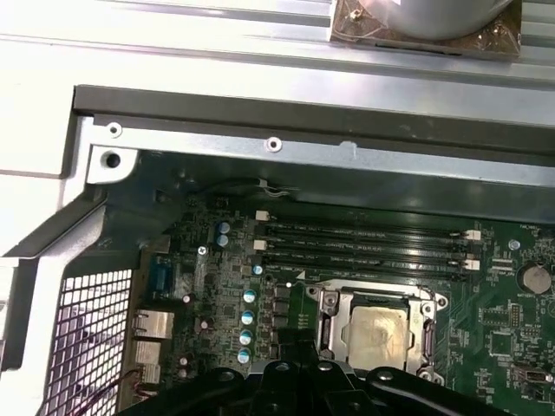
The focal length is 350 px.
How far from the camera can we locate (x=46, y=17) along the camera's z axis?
0.290m

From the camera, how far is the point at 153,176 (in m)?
0.155

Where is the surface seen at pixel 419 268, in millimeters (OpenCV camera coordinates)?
(104, 41, 248)

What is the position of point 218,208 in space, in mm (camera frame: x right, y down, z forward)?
(-42, -3, 254)

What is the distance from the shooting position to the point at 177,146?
0.106m

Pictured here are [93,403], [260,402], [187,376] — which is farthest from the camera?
[187,376]

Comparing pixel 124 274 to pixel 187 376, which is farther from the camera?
pixel 187 376

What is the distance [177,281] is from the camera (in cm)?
24.8

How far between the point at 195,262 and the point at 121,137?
0.155m

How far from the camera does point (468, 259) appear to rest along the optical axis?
236 millimetres

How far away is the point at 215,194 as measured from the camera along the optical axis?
0.815 feet

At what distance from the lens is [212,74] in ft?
0.945

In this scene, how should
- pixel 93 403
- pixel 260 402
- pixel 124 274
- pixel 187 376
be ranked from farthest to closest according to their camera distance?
pixel 187 376 > pixel 124 274 > pixel 93 403 > pixel 260 402

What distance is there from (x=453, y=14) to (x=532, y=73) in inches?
3.67

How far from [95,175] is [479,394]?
280 millimetres

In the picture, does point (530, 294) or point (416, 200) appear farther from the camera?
point (530, 294)

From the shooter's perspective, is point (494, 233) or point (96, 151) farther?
point (494, 233)

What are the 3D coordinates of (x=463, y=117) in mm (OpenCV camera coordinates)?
(158, -80, 288)

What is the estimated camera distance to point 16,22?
28.9cm

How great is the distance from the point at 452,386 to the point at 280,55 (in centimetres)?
28.9

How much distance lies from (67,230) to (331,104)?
227 millimetres

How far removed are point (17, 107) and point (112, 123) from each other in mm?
30

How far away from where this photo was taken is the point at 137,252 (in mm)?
216
